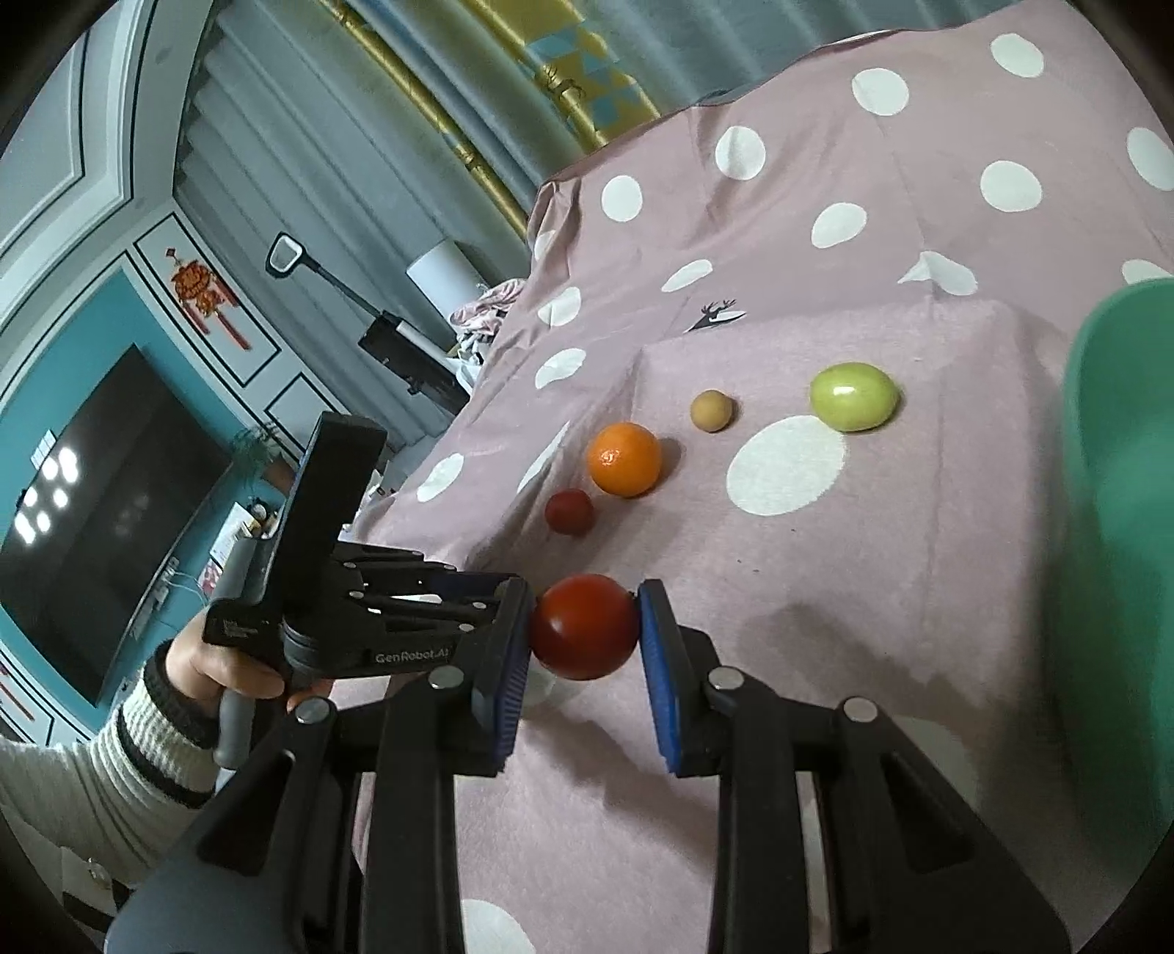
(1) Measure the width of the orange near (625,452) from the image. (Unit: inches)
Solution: It measures about 1.8 inches.
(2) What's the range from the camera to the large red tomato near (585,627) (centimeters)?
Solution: Roughly 10.4 centimeters from the viewpoint.
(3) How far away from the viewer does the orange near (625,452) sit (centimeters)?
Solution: Depth: 26.3 centimeters.
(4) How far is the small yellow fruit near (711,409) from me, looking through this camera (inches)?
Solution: I'd estimate 10.6 inches.
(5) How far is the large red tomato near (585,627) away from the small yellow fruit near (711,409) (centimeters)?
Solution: About 19.8 centimeters.
